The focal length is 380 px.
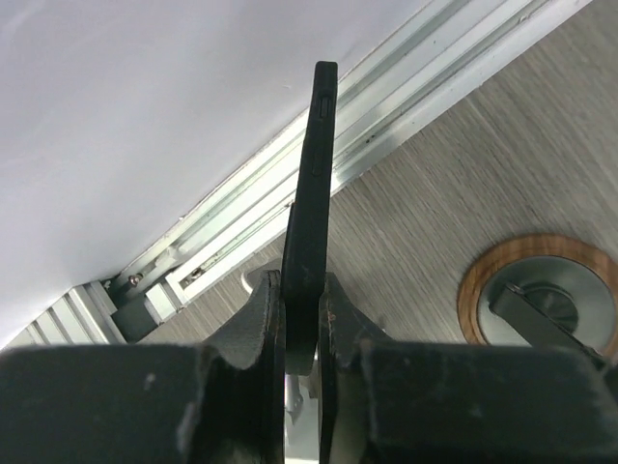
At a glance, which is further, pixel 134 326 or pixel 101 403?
pixel 134 326

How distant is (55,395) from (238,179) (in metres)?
0.314

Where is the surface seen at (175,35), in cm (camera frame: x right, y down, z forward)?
(-5.4, -8.0, 15.2)

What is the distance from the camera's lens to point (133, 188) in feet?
0.821

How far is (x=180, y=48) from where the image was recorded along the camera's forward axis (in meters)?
0.161

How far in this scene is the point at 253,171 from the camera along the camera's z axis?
1.070ft

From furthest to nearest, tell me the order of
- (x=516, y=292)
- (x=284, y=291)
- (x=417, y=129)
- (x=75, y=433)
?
(x=417, y=129), (x=516, y=292), (x=284, y=291), (x=75, y=433)

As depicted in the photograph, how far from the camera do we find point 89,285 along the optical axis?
371mm

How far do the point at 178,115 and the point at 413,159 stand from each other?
0.143 metres

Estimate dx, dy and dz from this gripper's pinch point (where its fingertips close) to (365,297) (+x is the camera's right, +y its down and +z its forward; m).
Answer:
(0.042, 0.026, 0.115)

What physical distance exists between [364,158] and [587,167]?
128mm

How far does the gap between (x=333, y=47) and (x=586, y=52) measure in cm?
14.1

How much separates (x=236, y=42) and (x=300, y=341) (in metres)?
0.142

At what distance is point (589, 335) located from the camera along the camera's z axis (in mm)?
216

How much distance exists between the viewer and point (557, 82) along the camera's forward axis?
0.208 m

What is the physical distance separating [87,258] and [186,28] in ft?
0.762

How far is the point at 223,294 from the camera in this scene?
0.991ft

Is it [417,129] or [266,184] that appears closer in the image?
[417,129]

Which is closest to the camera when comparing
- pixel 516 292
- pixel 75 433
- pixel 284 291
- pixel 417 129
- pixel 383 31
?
pixel 75 433

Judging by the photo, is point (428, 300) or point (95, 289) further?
point (95, 289)

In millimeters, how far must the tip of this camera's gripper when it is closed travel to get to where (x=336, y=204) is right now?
119

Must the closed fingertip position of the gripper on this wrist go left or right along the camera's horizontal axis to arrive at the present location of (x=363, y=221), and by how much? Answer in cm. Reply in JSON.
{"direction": "right", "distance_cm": 4.0}

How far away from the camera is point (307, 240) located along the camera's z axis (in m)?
0.120

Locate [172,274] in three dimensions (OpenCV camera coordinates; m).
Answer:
(-0.124, 0.036, 0.340)

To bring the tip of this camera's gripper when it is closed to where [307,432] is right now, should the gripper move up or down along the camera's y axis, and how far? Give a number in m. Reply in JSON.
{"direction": "down", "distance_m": 0.110}

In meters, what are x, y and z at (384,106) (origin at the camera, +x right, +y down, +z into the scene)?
(0.052, -0.088, 0.260)

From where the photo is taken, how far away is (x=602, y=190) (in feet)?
0.686
